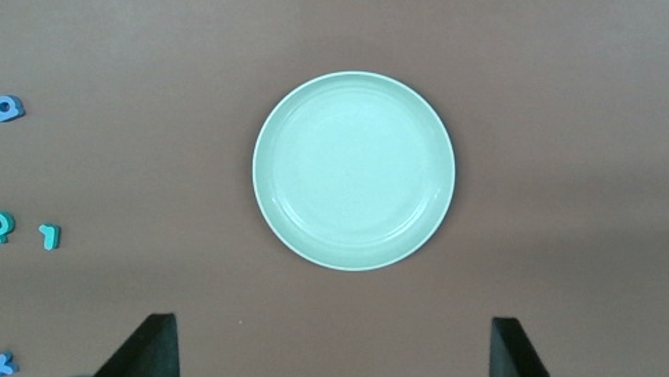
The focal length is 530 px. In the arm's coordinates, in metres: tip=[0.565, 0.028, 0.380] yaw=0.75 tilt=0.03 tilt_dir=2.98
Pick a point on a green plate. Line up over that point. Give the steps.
Green plate: at (353, 168)
Going straight down, the gripper lands at: (366, 159)
Gap right in the picture ≈ -0.013 m
Gap up in the picture ≈ -0.008 m
Picture right, in the arm's axes = (cos(yaw), sin(yaw)) = (cos(0.75), sin(0.75)) = (0.732, 0.682)
Picture up, in the arm's axes = (-sin(yaw), cos(yaw)) = (-0.682, 0.732)
Move = gap right × picture right + gap up × picture up = -0.013 × (0.732, 0.682) + (-0.008) × (-0.682, 0.732) = (-0.004, -0.015) m
Goal = tip + move = (0.565, 0.028) + (-0.004, -0.015) = (0.561, 0.013) m
Distance to move = √((-0.004)² + (-0.015)²) = 0.016 m
Lined up before moving (within 0.02 m)? 0.016 < 0.02, so yes
